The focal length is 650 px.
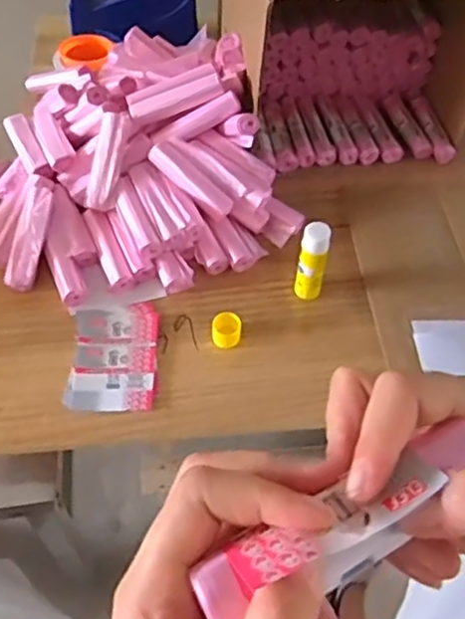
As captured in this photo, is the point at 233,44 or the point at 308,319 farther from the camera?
the point at 233,44

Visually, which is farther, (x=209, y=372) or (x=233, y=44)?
(x=233, y=44)

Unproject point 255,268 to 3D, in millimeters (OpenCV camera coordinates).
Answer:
(28, -51, 776)

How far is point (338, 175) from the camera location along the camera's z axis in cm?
87.3

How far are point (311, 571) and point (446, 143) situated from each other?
0.781 m

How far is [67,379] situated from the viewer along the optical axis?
68.9 centimetres

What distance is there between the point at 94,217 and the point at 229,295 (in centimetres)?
19.4

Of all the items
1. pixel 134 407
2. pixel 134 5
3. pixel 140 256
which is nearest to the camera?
pixel 134 407

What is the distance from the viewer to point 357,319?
0.742 metres

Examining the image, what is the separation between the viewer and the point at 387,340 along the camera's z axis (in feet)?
2.366

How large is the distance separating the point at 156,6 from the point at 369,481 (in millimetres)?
911

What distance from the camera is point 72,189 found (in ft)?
2.640

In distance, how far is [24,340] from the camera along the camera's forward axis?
0.712m

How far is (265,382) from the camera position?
705 mm

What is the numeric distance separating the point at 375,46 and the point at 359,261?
12.80 inches

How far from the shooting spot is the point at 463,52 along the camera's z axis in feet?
2.657

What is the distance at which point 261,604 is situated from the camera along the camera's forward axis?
0.680ft

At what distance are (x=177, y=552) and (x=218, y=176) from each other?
24.06 inches

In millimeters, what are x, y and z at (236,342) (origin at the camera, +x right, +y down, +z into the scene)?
(5, 34, 715)

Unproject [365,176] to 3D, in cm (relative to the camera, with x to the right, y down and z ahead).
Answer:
(18.2, -18.2, 86.4)

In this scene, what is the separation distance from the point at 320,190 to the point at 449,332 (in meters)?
0.266

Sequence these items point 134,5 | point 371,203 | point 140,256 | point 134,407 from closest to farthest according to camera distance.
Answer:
1. point 134,407
2. point 140,256
3. point 371,203
4. point 134,5

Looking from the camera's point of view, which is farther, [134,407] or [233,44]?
[233,44]
